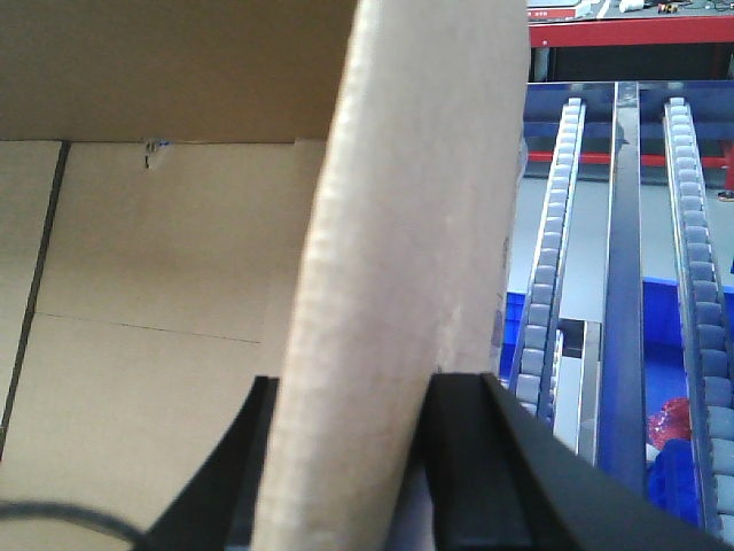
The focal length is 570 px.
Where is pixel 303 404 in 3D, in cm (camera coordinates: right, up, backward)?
(-0.8, -1.8, -6.8)

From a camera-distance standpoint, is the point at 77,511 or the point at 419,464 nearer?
the point at 419,464

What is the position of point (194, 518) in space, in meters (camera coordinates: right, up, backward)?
(-0.022, -0.034, -0.073)

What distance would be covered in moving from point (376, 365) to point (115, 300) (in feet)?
1.167

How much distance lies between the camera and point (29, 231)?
1.379 ft

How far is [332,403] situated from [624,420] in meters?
0.508

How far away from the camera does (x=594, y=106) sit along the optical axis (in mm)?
928

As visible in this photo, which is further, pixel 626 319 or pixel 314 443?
pixel 626 319

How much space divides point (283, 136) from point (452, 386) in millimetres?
281

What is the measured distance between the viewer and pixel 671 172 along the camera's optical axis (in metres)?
0.795

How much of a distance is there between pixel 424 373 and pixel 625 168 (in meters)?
0.772

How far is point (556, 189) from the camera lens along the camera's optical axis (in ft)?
2.673

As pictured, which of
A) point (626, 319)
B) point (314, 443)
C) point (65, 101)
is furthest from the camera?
point (626, 319)

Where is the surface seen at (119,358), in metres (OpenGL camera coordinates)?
(-0.162, -0.068, -0.375)

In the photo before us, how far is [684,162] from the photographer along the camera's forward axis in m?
0.801

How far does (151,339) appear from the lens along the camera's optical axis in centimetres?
37.0

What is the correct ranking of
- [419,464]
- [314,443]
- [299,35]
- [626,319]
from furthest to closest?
[626,319] > [299,35] > [419,464] > [314,443]

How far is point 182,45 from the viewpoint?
0.854 feet

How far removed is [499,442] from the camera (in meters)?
0.089

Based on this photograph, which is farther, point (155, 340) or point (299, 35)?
point (155, 340)

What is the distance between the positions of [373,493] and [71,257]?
1.292 feet

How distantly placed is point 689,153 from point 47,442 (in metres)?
0.841

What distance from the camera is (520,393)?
0.563 m
